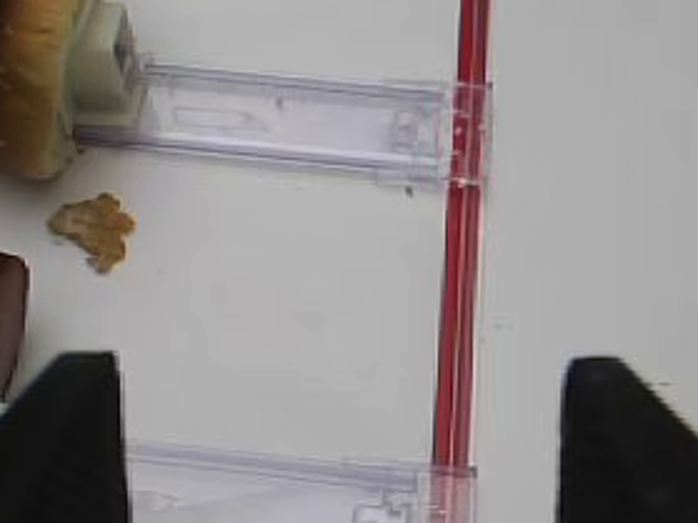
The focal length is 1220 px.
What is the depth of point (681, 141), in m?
0.404
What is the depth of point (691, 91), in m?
0.416
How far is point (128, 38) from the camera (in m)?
0.385
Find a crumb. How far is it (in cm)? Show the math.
Position in the image: (96, 223)
Edges: (71, 204), (123, 248)
Size in the image = √((123 - 71)² + (248 - 204)²) = 68 px
Physical size ≈ 2.2 cm
Distance from the camera = focal length × physical size / size in the image = 1220 × 2.2 / 68 = 39.5 cm
